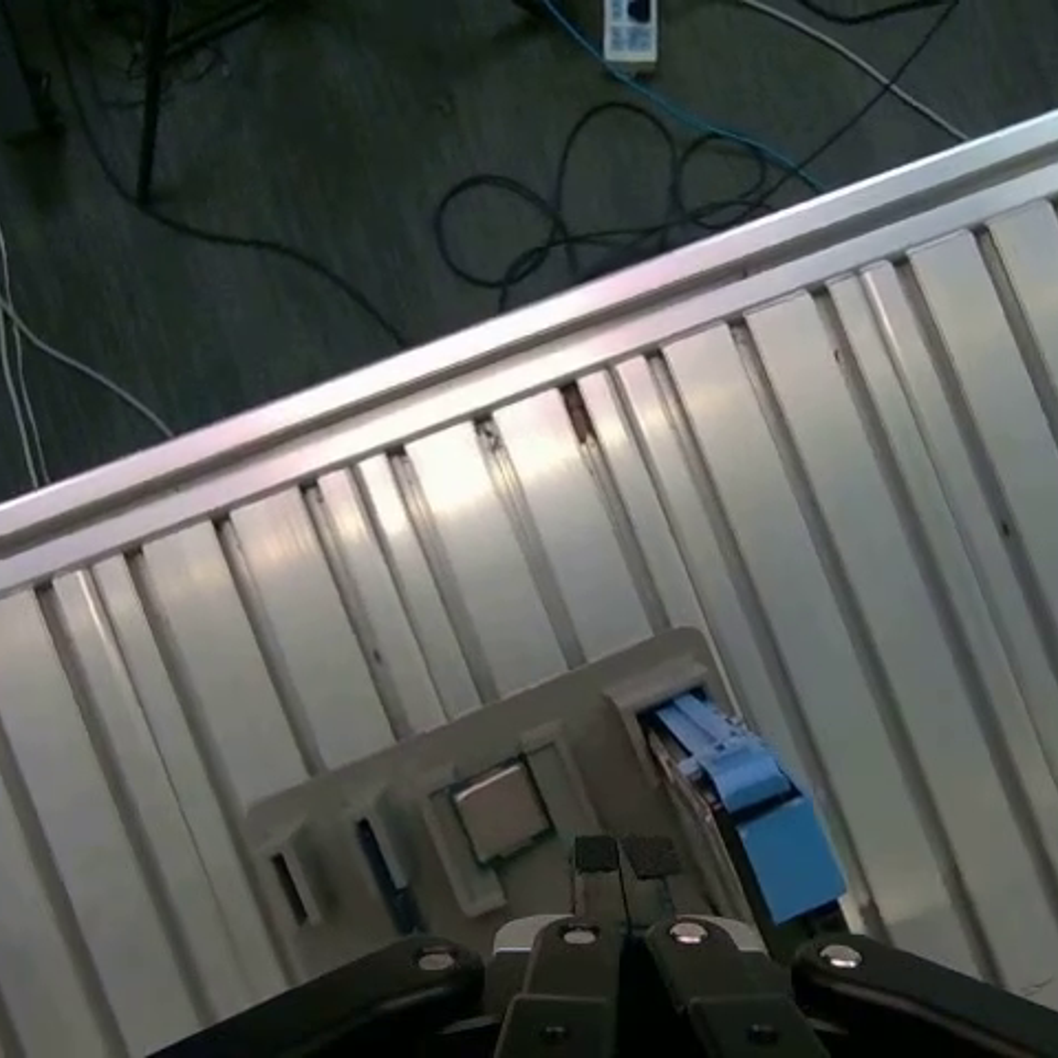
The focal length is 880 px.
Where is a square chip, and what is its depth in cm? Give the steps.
Location: (497, 812)
Opposite edges: (485, 774), (518, 851)
Size in pixels = sqrt((518 - 485)^2 + (851 - 774)^2) = 84 px
Physical size ≈ 3.5 cm
Depth = focal length * physical size / size in pixels = 880 * 3.5 / 84 = 36.7 cm
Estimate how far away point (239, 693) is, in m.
0.37
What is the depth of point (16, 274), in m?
1.21
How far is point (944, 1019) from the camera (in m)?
0.10
